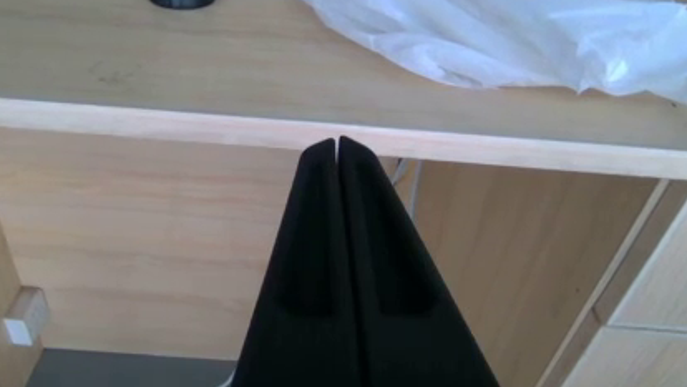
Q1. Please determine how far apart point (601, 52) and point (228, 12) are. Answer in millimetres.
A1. 261 millimetres

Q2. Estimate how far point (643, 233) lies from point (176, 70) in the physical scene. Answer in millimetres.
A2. Just about 313 millimetres.

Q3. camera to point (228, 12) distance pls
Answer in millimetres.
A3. The camera is 402 millimetres from point (228, 12).

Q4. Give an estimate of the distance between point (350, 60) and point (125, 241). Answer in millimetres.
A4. Somewhere around 778 millimetres.

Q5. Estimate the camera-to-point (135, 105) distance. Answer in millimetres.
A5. About 281 millimetres from the camera.

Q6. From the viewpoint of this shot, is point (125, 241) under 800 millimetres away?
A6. Nope

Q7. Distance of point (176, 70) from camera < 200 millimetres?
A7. Nope

